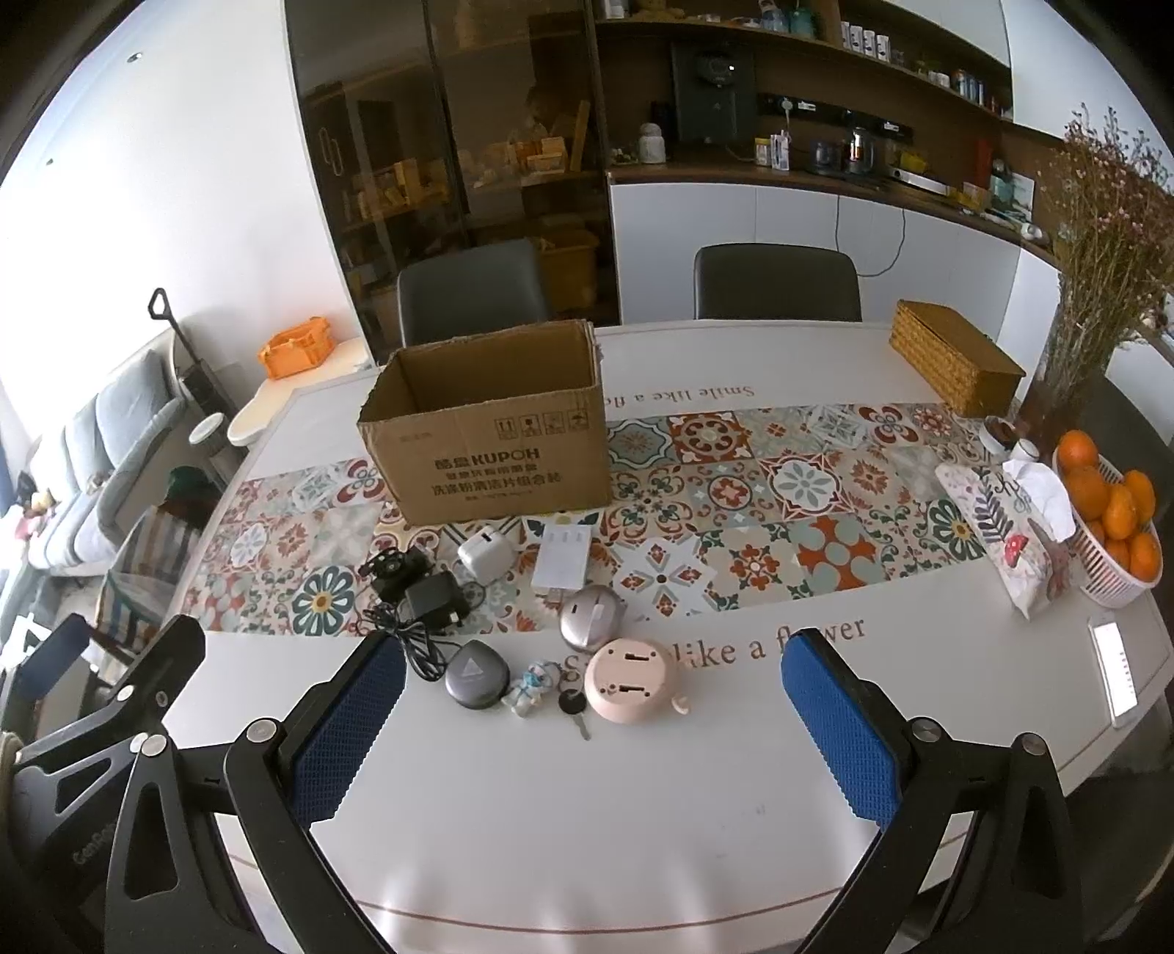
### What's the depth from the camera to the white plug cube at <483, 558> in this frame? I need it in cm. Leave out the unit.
40.5

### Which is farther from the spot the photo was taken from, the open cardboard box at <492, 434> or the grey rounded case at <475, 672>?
open cardboard box

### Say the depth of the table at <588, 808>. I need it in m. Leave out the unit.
0.282

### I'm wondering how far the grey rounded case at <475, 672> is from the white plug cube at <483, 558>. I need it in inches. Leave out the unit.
4.3

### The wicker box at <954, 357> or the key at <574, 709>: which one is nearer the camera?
key

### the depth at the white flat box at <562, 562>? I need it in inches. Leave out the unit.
16.6

